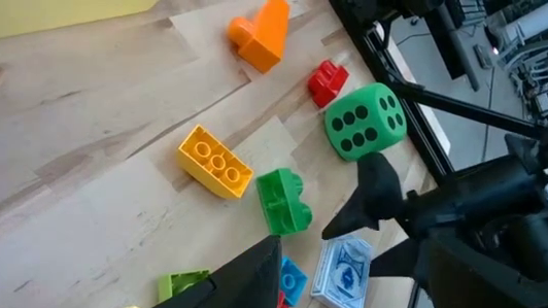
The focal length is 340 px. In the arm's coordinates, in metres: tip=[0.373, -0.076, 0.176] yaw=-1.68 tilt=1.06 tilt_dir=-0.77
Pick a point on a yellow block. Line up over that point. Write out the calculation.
Yellow block: pixel (207, 159)
Going straight down, the gripper lands at: (136, 292)
Error right in the image ≈ 0.028 m
Error up in the image ≈ 0.108 m
Image right, in the arm's axes = (cos(yaw), sin(yaw)) = (cos(-1.68), sin(-1.68)) = (-0.109, -0.994)
Image up, in the arm's axes = (-sin(yaw), cos(yaw)) = (0.994, -0.109)
Move = error right × image right + error up × image up = 0.028 × (-0.109, -0.994) + 0.108 × (0.994, -0.109) = (0.104, -0.040) m
Target = tip + move = (0.373, -0.076) + (0.104, -0.040) = (0.477, -0.116) m
Distance to move = √(0.104² + (-0.040)²) = 0.111 m
Lined up before the move (within 0.02 m)? 0.111 ≥ 0.02, so no
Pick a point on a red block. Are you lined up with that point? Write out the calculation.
Red block: pixel (328, 78)
Going straight down, the gripper lands at: (136, 292)
Error right in the image ≈ 0.169 m
Error up in the image ≈ 0.280 m
Image right, in the arm's axes = (cos(yaw), sin(yaw)) = (cos(-1.68), sin(-1.68)) = (-0.109, -0.994)
Image up, in the arm's axes = (-sin(yaw), cos(yaw)) = (0.994, -0.109)
Move = error right × image right + error up × image up = 0.169 × (-0.109, -0.994) + 0.280 × (0.994, -0.109) = (0.260, -0.199) m
Target = tip + move = (0.373, -0.076) + (0.260, -0.199) = (0.633, -0.275) m
Distance to move = √(0.260² + (-0.199)²) = 0.327 m
Lined up (within 0.02 m)? 0.327 ≥ 0.02, so no
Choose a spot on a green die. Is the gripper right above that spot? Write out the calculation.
Green die: pixel (365, 117)
Going straight down, the gripper lands at: (136, 292)
Error right in the image ≈ 0.195 m
Error up in the image ≈ 0.214 m
Image right, in the arm's axes = (cos(yaw), sin(yaw)) = (cos(-1.68), sin(-1.68)) = (-0.109, -0.994)
Image up, in the arm's axes = (-sin(yaw), cos(yaw)) = (0.994, -0.109)
Move = error right × image right + error up × image up = 0.195 × (-0.109, -0.994) + 0.214 × (0.994, -0.109) = (0.191, -0.217) m
Target = tip + move = (0.373, -0.076) + (0.191, -0.217) = (0.564, -0.293) m
Distance to move = √(0.191² + (-0.217)²) = 0.289 m
Lined up (within 0.02 m)? 0.289 ≥ 0.02, so no
